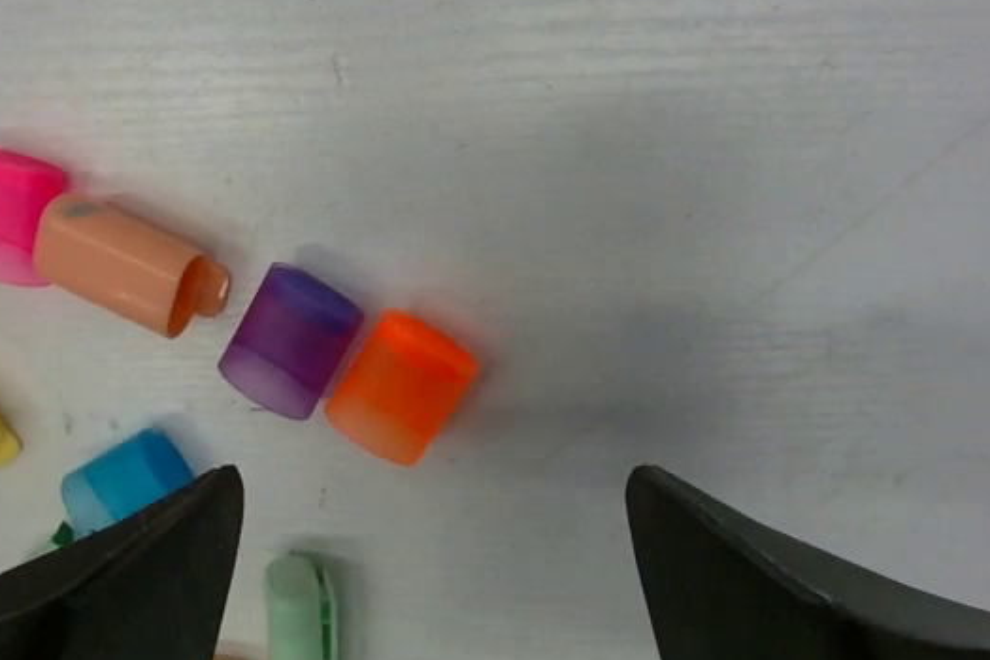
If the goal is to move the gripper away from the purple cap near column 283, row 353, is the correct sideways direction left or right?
right
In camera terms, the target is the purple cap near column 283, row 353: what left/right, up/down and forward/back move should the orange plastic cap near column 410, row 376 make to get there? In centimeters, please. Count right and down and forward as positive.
-3.0, -0.5, 0.4
